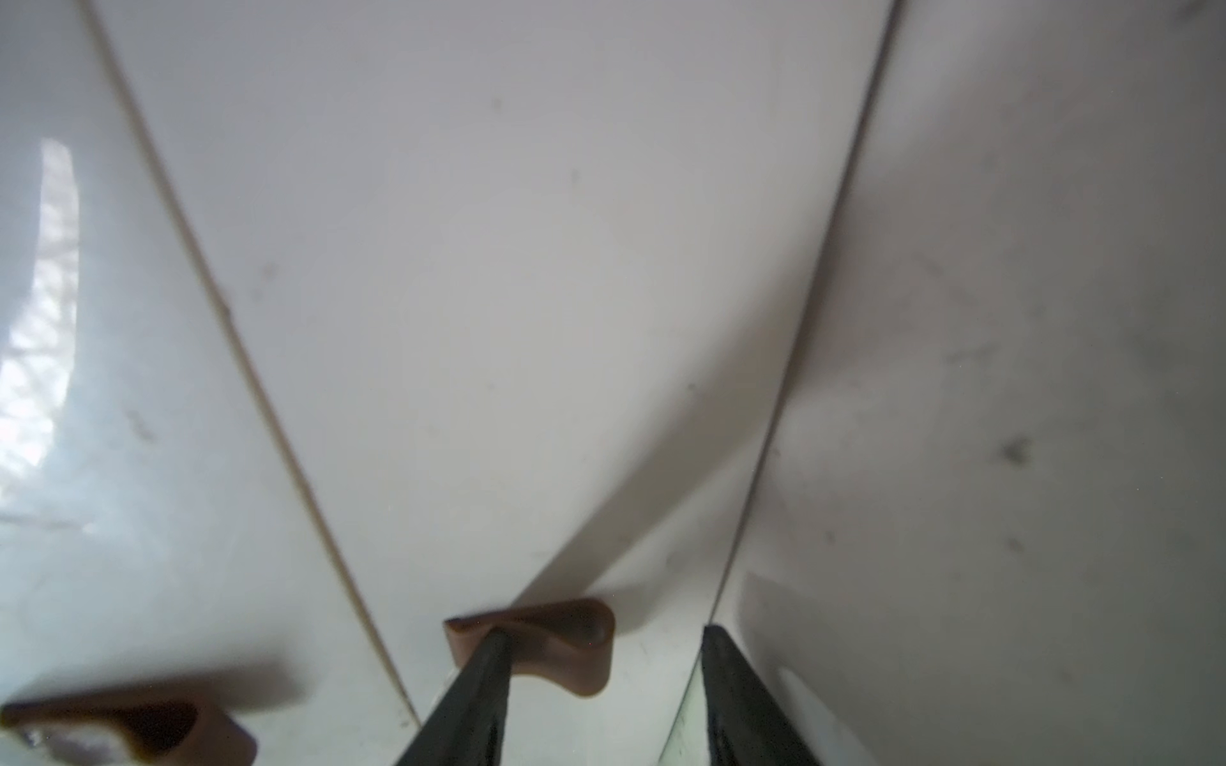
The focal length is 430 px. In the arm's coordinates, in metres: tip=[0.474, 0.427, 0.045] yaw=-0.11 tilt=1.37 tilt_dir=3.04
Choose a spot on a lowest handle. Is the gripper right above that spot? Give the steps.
Lowest handle: pixel (571, 644)
Spot straight below the gripper: (604, 644)
Error right in the picture ≈ 0.000 m
Error up in the picture ≈ 0.002 m
Picture right, in the arm's axes = (cos(yaw), sin(yaw)) = (cos(-0.11), sin(-0.11)) = (0.994, -0.110)
Picture up, in the arm's axes = (-sin(yaw), cos(yaw)) = (0.110, 0.994)
Move = error right × picture right + error up × picture up = 0.000 × (0.994, -0.110) + 0.002 × (0.110, 0.994) = (0.000, 0.002) m
Goal = tip + move = (0.474, 0.427) + (0.000, 0.002) = (0.474, 0.429) m
Length of the move = √(0.000² + 0.002²) = 0.002 m
Lined up (within 0.02 m)? 0.002 < 0.02, so yes
